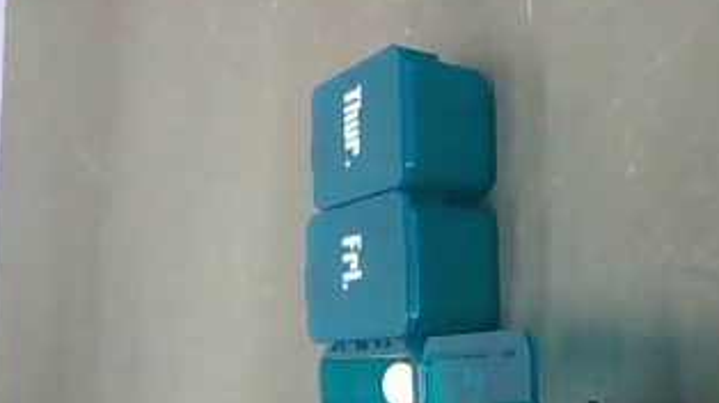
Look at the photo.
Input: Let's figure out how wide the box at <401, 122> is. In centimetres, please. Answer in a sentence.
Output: A gripper closing on the box at <401, 122> needs an opening of about 2.8 cm.
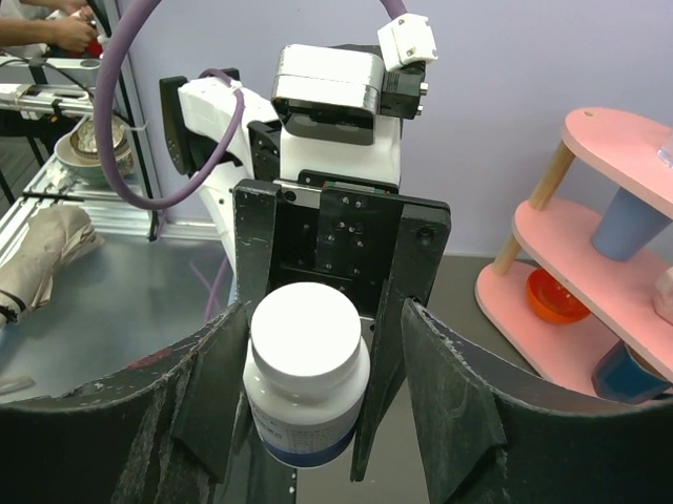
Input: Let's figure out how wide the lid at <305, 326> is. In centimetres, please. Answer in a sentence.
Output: A gripper closing on the lid at <305, 326> needs an opening of about 3.7 cm.
